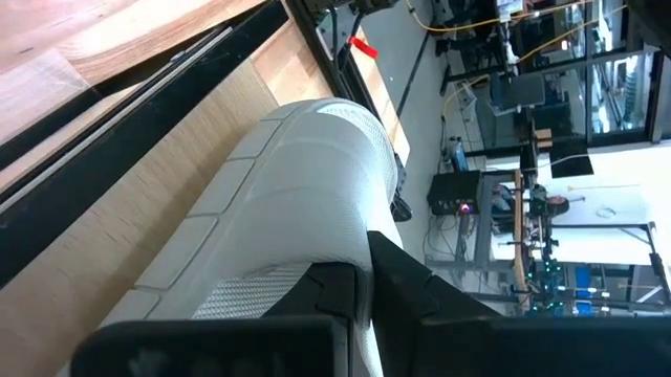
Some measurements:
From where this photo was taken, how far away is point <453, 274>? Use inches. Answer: approximately 135.2 inches
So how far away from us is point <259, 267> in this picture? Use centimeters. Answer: approximately 8.9 centimeters
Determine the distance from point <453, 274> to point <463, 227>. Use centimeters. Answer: approximately 48.9 centimeters
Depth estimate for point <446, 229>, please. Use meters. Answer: approximately 3.577 meters
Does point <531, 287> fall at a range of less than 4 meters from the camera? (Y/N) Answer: Y
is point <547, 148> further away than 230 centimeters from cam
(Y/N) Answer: Y
